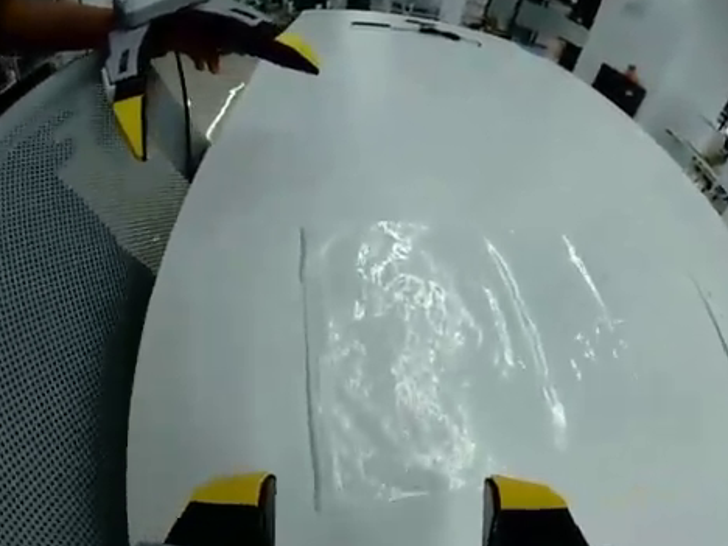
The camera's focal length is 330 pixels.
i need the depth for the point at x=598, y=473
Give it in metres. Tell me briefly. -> The point at x=598, y=473 has a depth from the camera of 0.136 metres.
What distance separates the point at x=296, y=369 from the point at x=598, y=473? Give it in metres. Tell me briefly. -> Going straight from the point at x=296, y=369 to the point at x=598, y=473 covers 0.195 metres.
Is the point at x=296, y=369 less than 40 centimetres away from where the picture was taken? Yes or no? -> Yes
